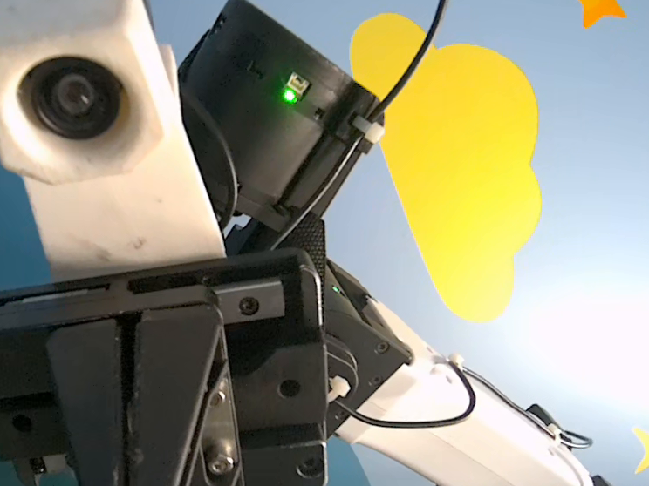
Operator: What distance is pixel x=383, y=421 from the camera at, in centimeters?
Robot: approximately 29.5 cm
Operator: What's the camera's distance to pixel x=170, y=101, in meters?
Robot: approximately 0.109 m
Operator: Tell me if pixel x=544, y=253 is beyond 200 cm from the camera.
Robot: nope
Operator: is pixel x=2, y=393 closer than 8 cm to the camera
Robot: nope
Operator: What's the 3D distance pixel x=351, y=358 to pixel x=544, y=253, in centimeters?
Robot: approximately 50.8 cm
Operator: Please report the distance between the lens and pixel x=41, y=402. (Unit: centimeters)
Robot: approximately 15.2 cm
